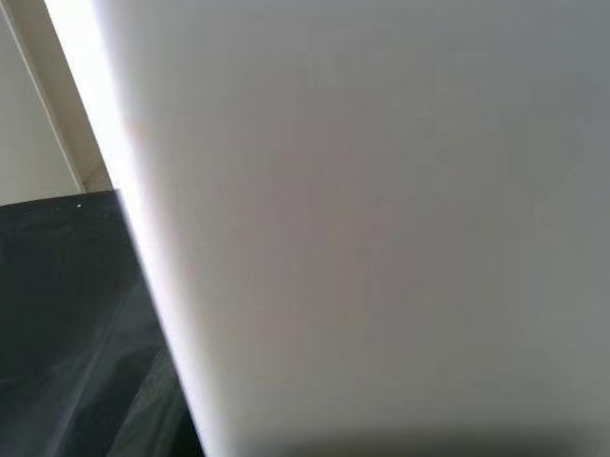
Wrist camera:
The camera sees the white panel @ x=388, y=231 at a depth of 2.8 cm.
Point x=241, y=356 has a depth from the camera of 3.8 cm.
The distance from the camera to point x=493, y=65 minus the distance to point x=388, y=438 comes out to -2.0 cm.
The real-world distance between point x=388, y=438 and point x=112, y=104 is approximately 4.1 cm.
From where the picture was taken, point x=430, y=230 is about 2.8 cm away.
